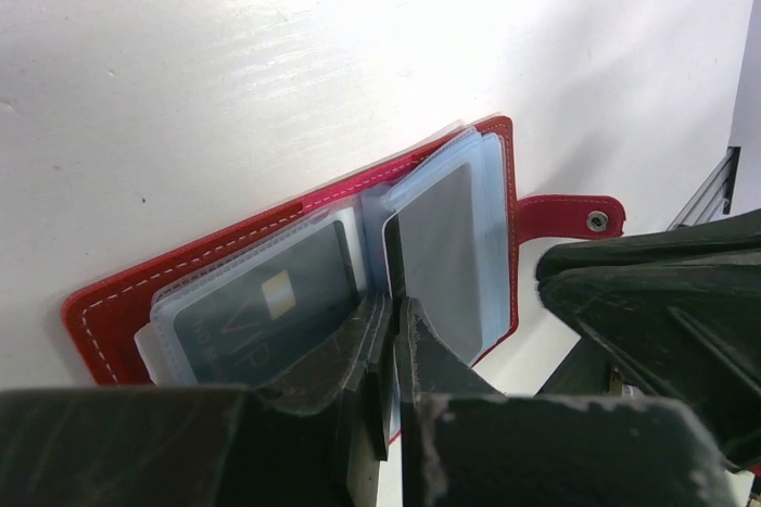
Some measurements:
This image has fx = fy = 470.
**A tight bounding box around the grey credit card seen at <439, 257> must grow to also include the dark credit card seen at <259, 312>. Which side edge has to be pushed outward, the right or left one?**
left

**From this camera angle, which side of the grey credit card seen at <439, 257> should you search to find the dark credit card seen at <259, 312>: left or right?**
left

